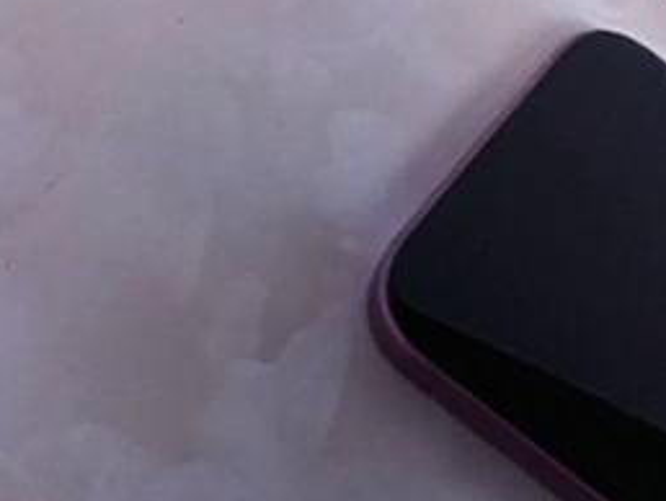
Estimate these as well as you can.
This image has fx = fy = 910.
- what depth is the surface at column 308, row 132 at
- Somewhere near 13.4 cm.
- In three-dimensional space, how far apart are the surface at column 502, row 481 and the surface at column 308, row 132?
- Estimated: 5.7 cm.
- What's the camera's distance to the surface at column 120, row 169?
- That's 12.6 cm.
- Depth of the surface at column 610, row 223 from the viewer?
- Close to 13.0 cm.
- Measure how far the surface at column 339, row 83 and the surface at column 14, row 205 are from each other.
- They're about 5.1 cm apart.
- How far away does the surface at column 342, row 220 sit from the point where this was shot?
- That's 13.0 cm.
- Guess how far the surface at column 502, row 481 is from the lens.
- The depth is 12.0 cm.
- distance camera the surface at column 339, row 83
- 13.8 cm, roughly.
